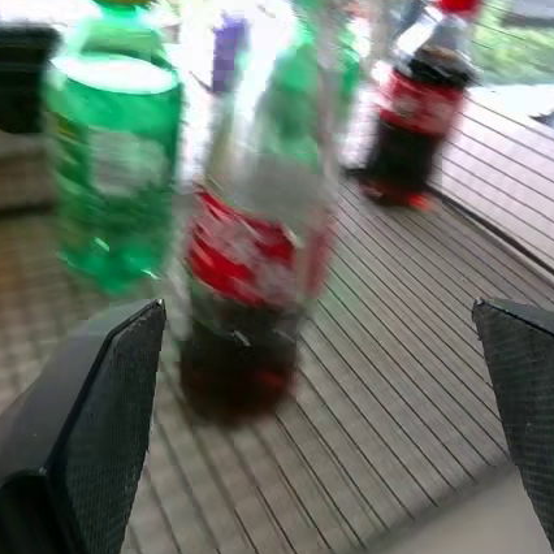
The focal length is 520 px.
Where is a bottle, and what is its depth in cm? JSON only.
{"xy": [112, 82], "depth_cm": 20.8}
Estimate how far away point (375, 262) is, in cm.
34.5
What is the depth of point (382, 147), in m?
0.379
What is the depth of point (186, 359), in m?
0.235
